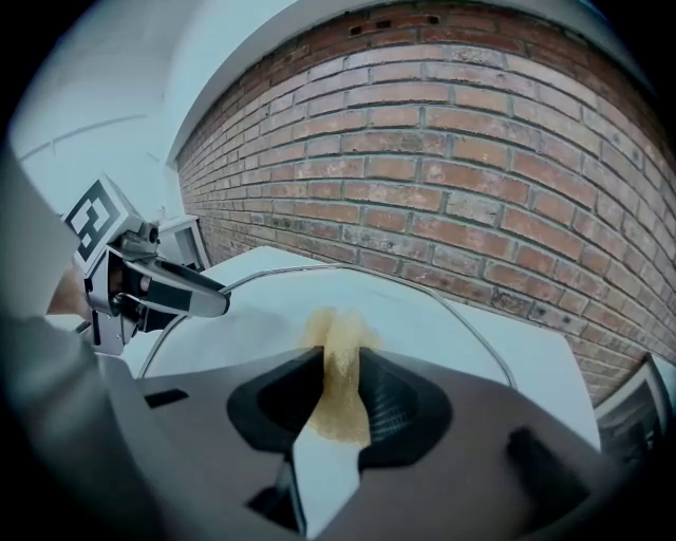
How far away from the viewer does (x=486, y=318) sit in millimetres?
214

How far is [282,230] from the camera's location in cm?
58.3

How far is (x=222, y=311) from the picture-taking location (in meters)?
0.14

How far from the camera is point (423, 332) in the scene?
207mm

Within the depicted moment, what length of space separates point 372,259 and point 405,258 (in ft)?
0.29

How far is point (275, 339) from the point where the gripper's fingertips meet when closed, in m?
0.14

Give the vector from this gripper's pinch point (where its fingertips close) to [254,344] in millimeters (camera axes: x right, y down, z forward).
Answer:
(-112, 50, 87)

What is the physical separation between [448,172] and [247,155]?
714 millimetres

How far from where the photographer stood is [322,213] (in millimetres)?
455

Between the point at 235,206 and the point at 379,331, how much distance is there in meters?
0.89

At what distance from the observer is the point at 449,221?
295 mm

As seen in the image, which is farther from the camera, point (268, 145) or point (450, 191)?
point (268, 145)

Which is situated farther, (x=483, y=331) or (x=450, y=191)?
(x=450, y=191)

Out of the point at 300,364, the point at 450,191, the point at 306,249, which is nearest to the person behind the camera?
the point at 300,364

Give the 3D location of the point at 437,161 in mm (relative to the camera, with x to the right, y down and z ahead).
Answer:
(198, -221, 256)

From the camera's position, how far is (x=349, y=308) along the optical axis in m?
0.25

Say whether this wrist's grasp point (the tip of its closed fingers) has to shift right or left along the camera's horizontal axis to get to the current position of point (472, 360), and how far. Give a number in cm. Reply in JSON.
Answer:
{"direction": "right", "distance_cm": 18.4}

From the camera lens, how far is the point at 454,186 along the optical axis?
10.25 inches

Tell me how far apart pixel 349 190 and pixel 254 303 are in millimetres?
340

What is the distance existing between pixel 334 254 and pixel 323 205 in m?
0.15

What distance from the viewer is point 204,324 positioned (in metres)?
0.21

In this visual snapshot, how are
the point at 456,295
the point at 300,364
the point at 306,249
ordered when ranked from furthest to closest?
the point at 306,249, the point at 456,295, the point at 300,364

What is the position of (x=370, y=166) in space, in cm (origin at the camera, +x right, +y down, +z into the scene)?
(7.0, -24.3, 33.1)

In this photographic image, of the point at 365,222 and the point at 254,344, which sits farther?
the point at 365,222

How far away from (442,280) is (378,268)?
0.550ft

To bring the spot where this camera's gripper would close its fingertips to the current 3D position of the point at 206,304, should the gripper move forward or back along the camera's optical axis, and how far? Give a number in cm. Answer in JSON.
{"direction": "forward", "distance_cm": 2.1}

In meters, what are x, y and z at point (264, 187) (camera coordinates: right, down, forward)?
(-0.291, -0.319, 0.541)
